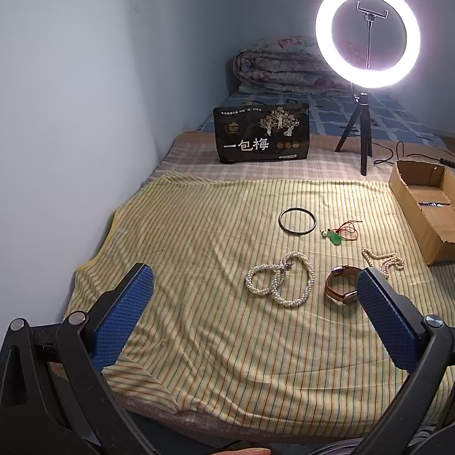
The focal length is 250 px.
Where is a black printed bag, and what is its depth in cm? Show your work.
Location: (262, 133)
Opposite edges: (215, 136), (309, 130)
Size in the image = √((309 - 215)² + (136 - 130)²) = 94 px
Actual size ≈ 23.7 cm
Distance from the camera = focal length × actual size / size in the image = 250 × 23.7 / 94 = 63.0 cm
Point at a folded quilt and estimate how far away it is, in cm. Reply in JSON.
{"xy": [276, 66], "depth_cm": 115.9}
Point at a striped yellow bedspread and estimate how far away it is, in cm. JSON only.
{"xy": [192, 344], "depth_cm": 27.3}
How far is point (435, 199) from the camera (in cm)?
46.4
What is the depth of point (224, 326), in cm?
29.5
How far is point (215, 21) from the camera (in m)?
0.944
